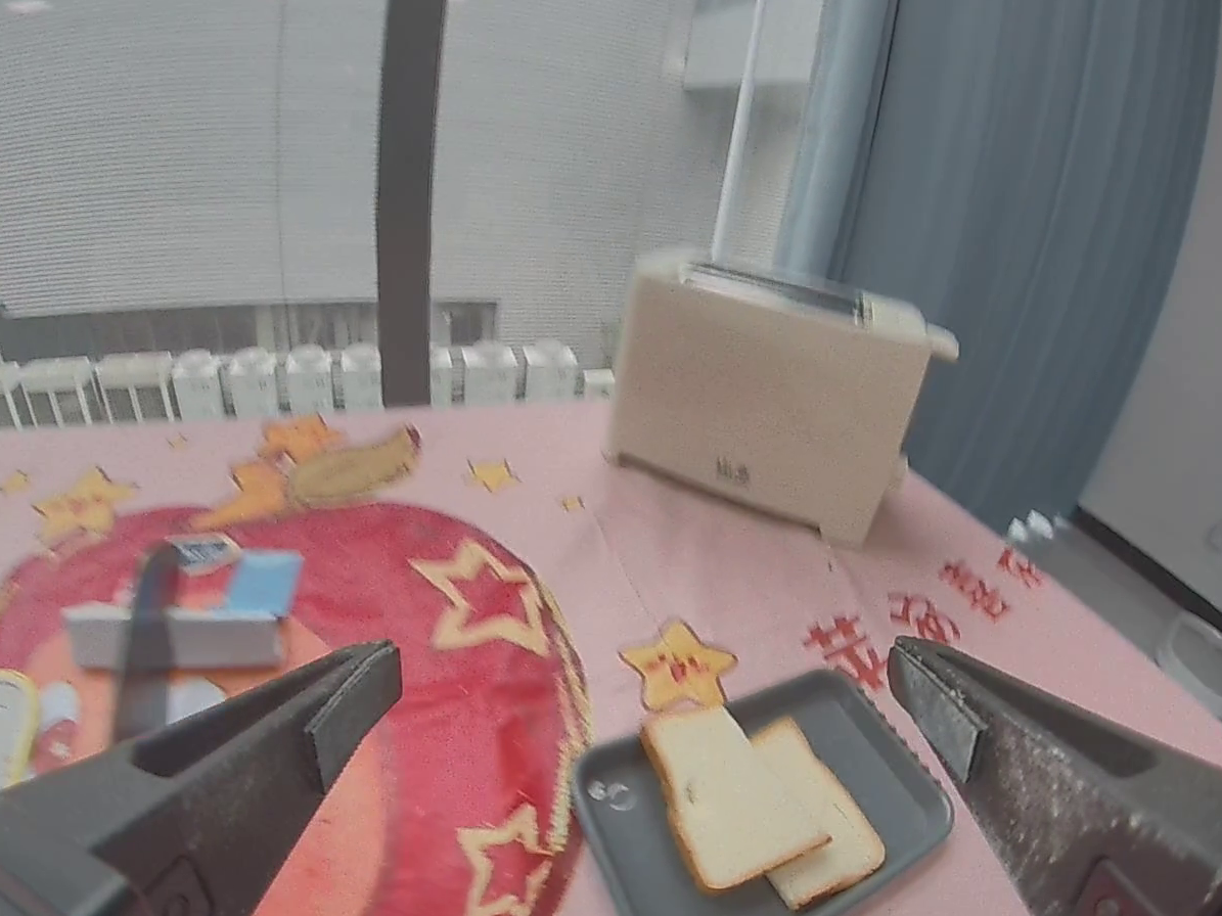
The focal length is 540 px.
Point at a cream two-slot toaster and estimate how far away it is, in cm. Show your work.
Pixel: (765, 390)
Endpoints: (623, 330), (904, 436)
Apparent size = sqrt((904 - 623)^2 + (436 - 330)^2) = 300 px
True size: about 20.9 cm
Distance = focal length * true size / apparent size = 540 * 20.9 / 300 = 37.6 cm
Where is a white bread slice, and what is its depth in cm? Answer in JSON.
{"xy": [738, 820], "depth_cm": 15.8}
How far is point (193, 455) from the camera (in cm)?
30.3
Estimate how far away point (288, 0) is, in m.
0.603
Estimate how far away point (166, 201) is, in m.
0.623
